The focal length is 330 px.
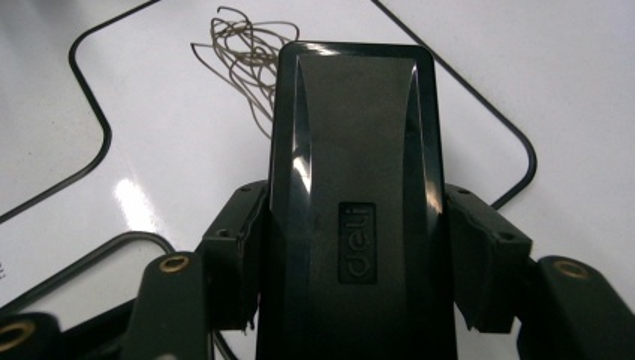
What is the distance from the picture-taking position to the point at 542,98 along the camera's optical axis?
163mm

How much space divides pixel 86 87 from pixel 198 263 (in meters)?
0.163

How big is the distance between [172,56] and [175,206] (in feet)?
0.285

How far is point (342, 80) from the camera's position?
0.282 feet

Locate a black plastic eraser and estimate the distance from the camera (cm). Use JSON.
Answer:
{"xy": [352, 186], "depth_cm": 7.8}

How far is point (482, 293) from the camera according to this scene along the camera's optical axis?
6.3 cm

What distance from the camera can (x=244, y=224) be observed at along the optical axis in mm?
67

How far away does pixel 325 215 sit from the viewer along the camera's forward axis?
3.01 inches

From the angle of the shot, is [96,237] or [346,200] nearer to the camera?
[346,200]

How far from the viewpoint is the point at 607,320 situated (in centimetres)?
4.9

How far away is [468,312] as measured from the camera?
6.8 cm

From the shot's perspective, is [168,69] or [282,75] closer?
[282,75]

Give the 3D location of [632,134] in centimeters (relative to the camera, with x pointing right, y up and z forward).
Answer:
(15.1, 2.2, 15.5)

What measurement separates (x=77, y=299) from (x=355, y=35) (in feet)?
0.597

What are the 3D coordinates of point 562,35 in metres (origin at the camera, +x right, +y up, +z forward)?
(0.135, 0.079, 0.178)

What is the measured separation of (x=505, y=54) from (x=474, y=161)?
70 millimetres

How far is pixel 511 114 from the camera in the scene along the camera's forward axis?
0.160m

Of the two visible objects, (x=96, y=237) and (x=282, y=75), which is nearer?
(x=282, y=75)
